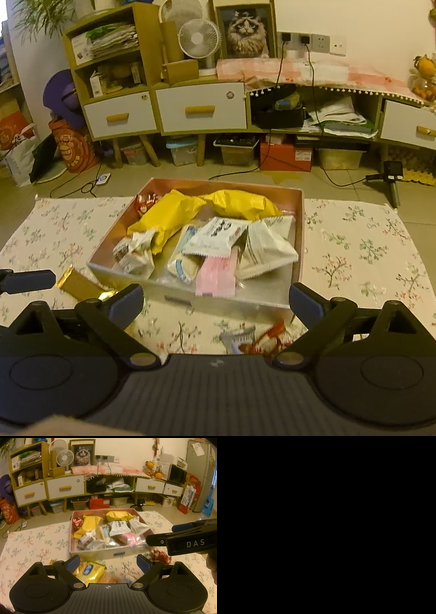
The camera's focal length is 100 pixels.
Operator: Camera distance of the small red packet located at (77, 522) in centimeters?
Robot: Approx. 33.1 centimetres.
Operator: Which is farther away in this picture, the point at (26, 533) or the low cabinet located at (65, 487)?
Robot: The low cabinet located at (65, 487).
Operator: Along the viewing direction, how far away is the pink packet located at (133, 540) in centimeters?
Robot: Approx. 26.5 centimetres.
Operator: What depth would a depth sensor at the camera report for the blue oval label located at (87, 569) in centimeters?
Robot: Approx. 21.9 centimetres.
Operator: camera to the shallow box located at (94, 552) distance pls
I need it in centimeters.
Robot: Approx. 24.1 centimetres.
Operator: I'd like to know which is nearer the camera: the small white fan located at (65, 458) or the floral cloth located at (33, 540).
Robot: The floral cloth.
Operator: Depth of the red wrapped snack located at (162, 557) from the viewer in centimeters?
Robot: Approx. 25.4 centimetres.
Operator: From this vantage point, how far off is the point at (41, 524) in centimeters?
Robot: Approx. 87.0 centimetres.
